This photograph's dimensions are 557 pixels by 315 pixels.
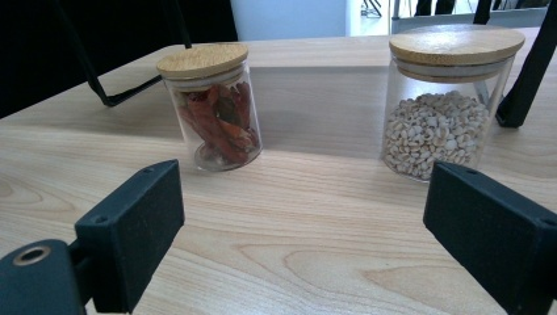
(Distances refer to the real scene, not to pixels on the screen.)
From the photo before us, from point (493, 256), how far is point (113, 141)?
1.192ft

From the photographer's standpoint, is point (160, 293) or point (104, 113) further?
point (104, 113)

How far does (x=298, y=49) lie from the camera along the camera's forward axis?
1.935 ft

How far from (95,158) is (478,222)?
0.340 meters

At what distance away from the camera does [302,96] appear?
1.235ft

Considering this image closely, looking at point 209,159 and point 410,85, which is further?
point 209,159

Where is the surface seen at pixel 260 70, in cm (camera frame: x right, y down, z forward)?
(-3.0, -15.2, 49.8)

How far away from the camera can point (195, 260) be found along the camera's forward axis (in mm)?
178

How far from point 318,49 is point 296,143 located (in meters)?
0.360

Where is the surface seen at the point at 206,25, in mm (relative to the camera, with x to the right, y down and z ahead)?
(-389, -724, 1560)

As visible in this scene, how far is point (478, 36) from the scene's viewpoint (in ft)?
0.607

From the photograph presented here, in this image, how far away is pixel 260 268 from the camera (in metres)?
0.168

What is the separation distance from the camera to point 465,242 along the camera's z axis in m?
0.079

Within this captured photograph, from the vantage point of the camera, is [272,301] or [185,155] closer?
[272,301]

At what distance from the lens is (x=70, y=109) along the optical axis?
45.0 centimetres

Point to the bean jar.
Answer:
[445, 99]

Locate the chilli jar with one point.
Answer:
(214,104)

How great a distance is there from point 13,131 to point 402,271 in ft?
1.677

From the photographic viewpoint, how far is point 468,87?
0.173 meters
